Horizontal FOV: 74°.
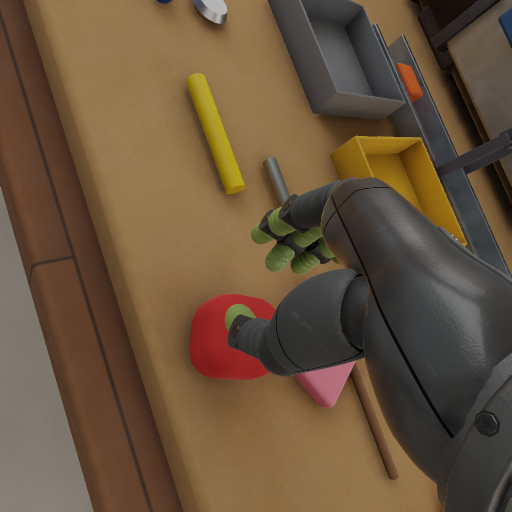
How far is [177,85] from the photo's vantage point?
13.22 inches

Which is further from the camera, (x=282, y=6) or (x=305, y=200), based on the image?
(x=282, y=6)

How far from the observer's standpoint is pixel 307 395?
31.5 cm

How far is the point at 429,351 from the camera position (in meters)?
0.071

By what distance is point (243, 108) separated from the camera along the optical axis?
1.250ft

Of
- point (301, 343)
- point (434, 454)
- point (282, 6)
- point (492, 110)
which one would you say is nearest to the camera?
point (434, 454)

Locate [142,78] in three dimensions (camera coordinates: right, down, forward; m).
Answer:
(-0.106, -0.165, 0.314)

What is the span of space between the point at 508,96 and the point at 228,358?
31.00 inches

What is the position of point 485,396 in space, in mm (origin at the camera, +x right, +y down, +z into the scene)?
(42, 26, 62)

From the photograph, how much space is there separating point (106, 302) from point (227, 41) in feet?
1.076

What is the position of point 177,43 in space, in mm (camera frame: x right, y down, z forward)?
(-82, -222, 353)

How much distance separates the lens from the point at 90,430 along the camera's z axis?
254 millimetres

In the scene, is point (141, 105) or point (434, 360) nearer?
point (434, 360)

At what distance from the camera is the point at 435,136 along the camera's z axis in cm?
62.4

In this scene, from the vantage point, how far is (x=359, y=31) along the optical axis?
562 mm

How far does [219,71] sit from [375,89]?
1.021 ft

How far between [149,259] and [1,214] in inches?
34.85

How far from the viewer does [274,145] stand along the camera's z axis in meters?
0.393

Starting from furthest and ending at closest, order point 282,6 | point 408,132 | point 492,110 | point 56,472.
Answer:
point 56,472, point 492,110, point 408,132, point 282,6

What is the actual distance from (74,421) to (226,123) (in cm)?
30.8

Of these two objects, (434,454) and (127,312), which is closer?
(434,454)

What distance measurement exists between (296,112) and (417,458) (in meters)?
0.430

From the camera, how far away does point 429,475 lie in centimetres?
7.2
